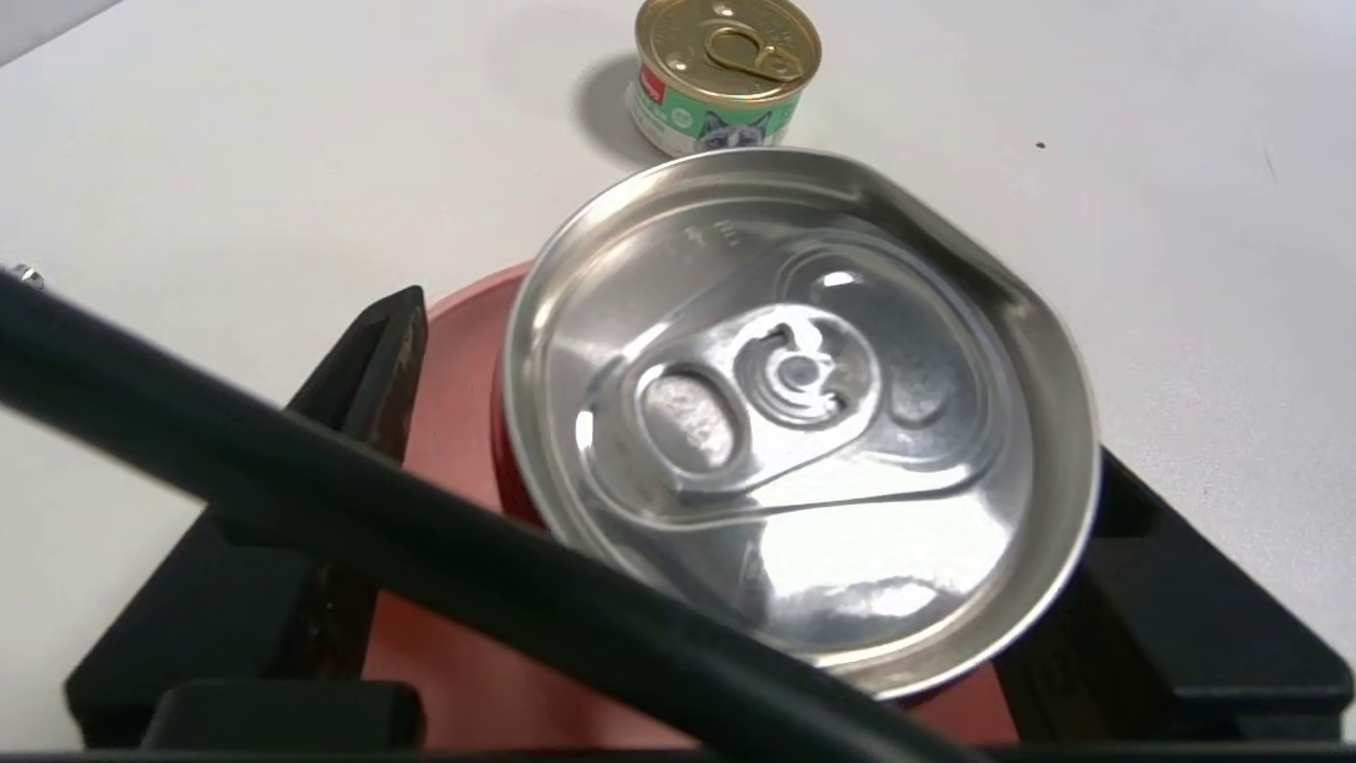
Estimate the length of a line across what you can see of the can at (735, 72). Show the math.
True span ≈ 5.9 cm
Edge pixels: (639, 59), (808, 82)
Span in pixels = √((808 - 639)² + (82 - 59)²) = 171 px
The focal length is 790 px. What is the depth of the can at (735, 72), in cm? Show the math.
Distance from the camera = focal length · true span / span in pixels = 790 · 5.9 / 171 = 27.3 cm
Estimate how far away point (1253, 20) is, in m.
0.363
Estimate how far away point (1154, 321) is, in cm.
26.8
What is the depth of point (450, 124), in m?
0.296
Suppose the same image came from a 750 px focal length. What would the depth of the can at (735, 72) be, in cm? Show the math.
Distance from the camera = focal length · true span / span in pixels = 750 · 5.9 / 171 = 25.9 cm
